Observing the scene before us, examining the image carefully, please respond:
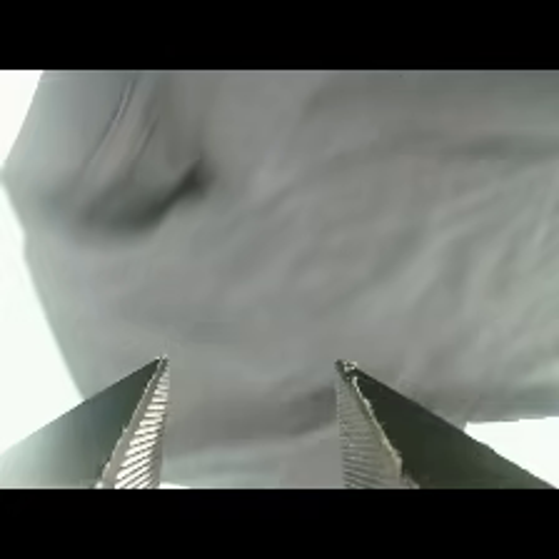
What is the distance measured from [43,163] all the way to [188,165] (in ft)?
0.149

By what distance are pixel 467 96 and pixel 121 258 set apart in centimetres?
13.9

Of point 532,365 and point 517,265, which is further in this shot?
point 532,365

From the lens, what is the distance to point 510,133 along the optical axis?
23.9 cm

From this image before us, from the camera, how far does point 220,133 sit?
0.638 feet

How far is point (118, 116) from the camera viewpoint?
179 mm

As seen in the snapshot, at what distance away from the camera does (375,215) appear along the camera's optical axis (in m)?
0.247

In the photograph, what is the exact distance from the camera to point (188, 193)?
20.7 centimetres

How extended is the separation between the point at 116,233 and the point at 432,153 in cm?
12.4

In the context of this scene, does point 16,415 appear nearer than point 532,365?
Yes

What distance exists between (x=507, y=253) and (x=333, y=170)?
12.4 centimetres

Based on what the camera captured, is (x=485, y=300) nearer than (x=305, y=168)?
No

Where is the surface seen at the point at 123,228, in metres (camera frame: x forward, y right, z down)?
(0.208, -0.047, -0.021)

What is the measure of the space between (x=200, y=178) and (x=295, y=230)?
0.164ft

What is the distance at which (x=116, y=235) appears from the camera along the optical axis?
0.686 feet

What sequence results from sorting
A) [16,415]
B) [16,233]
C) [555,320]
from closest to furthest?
[16,233]
[16,415]
[555,320]

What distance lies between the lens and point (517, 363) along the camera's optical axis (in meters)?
0.384

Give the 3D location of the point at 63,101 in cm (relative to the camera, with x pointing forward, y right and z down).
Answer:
(17.0, -5.6, -5.3)

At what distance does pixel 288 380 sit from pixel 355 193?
0.384ft

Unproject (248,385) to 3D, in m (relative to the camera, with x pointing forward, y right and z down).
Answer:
(0.302, -0.006, 0.049)

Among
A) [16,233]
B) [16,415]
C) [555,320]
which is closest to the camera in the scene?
[16,233]

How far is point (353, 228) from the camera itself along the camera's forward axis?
0.812 ft

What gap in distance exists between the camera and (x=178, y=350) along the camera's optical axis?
0.867 ft
